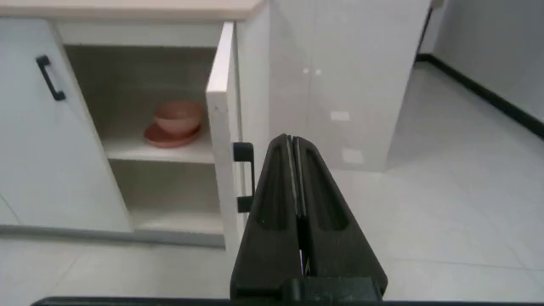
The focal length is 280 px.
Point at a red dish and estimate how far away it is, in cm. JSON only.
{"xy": [159, 138], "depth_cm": 81.9}
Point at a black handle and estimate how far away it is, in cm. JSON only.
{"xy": [42, 59], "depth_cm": 61.3}
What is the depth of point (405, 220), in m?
1.171
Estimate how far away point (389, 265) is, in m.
0.985
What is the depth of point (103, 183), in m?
0.823
